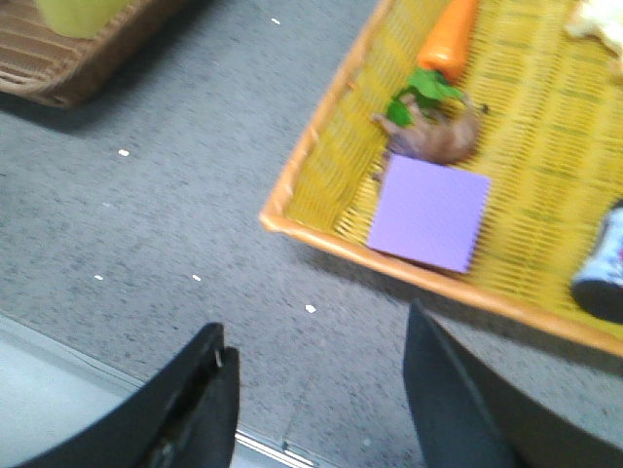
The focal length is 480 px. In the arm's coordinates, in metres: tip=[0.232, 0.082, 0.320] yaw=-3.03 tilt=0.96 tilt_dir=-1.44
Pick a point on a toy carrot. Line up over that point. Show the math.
Toy carrot: at (450, 40)
Spot straight below the gripper: below the picture
Error right in the picture ≈ 0.112 m
Error up in the picture ≈ 0.321 m
Picture right, in the arm's axes = (cos(yaw), sin(yaw)) = (cos(-3.03), sin(-3.03)) = (-0.994, -0.111)
Picture up, in the arm's axes = (-sin(yaw), cos(yaw)) = (0.111, -0.994)
Move = error right × picture right + error up × picture up = 0.112 × (-0.994, -0.111) + 0.321 × (0.111, -0.994) = (-0.076, -0.332) m
Target = tip + move = (0.232, 0.082) + (-0.076, -0.332) = (0.156, -0.250) m
Length of the move = √((-0.076)² + (-0.332)²) = 0.341 m
Lined up to begin with (within 0.02 m)? 0.341 ≥ 0.02, so no
